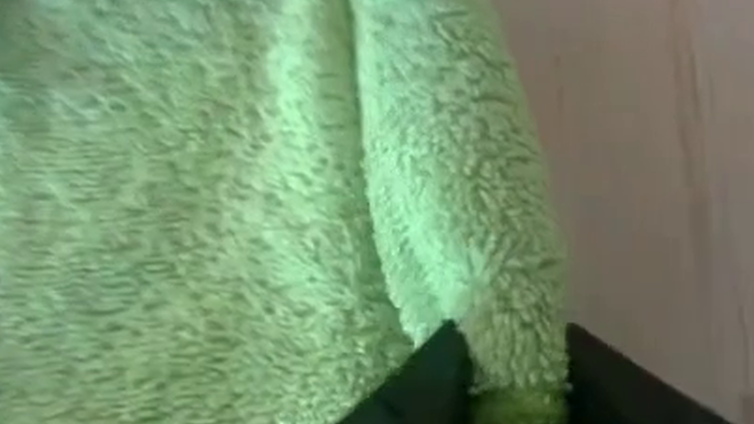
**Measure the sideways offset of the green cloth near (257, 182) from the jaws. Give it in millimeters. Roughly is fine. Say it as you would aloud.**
left fifty-six millimetres

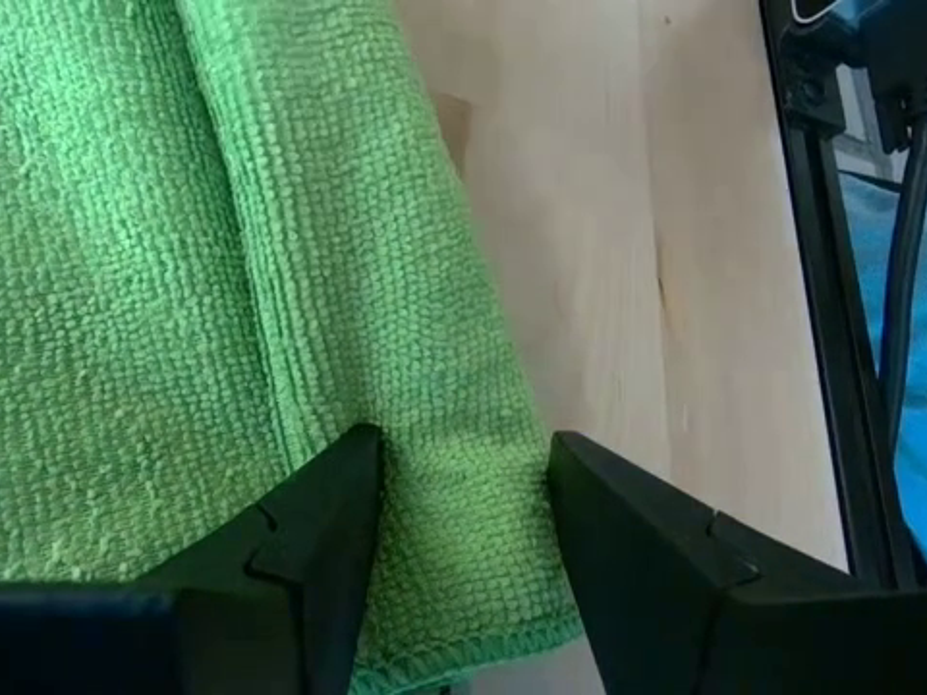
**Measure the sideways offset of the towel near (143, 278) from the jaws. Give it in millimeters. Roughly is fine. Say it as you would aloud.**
left fifty-nine millimetres

